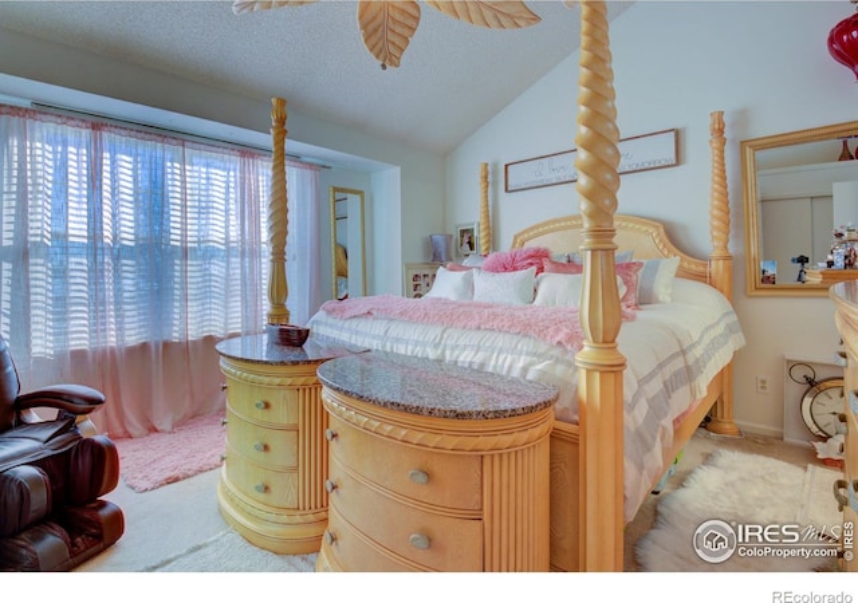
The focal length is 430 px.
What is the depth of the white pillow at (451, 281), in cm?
285.2
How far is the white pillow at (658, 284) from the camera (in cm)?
258.2
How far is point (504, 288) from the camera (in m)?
2.574
